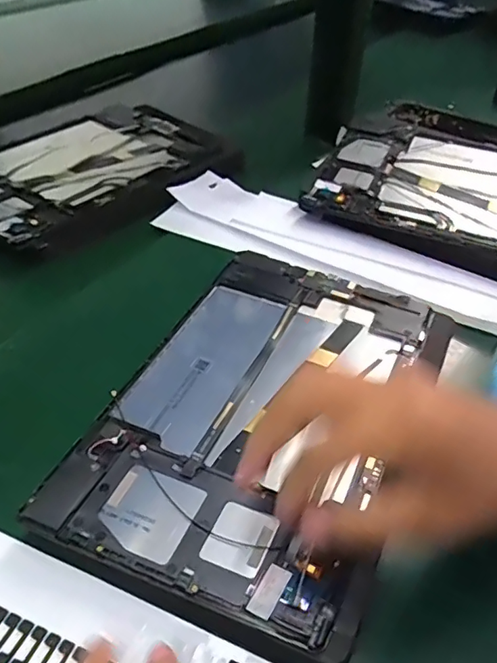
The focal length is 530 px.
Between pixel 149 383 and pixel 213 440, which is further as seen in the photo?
pixel 149 383

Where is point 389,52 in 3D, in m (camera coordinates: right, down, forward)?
(0.269, -0.519, 1.032)

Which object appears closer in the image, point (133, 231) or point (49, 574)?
point (49, 574)

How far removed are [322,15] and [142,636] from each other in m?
0.559

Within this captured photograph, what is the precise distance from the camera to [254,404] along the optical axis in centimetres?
29.5

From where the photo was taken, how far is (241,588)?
21.8cm

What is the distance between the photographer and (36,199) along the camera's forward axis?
464mm

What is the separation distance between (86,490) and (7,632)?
0.219 feet

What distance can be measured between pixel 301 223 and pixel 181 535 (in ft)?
1.047

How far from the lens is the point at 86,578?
0.799 ft

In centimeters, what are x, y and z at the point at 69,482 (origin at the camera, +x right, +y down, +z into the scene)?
(-8.5, 7.3, 25.4)

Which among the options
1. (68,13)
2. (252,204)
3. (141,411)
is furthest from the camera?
(68,13)

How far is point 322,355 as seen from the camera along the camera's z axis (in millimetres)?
325

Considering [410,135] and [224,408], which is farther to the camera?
[410,135]

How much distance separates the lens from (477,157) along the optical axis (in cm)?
49.7

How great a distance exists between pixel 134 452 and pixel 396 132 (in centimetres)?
41.6

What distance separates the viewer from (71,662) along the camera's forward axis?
21.6 cm

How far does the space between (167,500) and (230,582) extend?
0.050 meters

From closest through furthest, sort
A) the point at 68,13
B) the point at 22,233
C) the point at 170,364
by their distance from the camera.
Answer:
1. the point at 170,364
2. the point at 22,233
3. the point at 68,13

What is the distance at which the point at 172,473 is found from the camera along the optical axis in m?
0.260

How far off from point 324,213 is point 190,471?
0.946 feet

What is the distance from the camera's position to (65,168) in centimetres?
51.0

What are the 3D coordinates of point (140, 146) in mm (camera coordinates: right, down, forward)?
(-105, -181, 559)
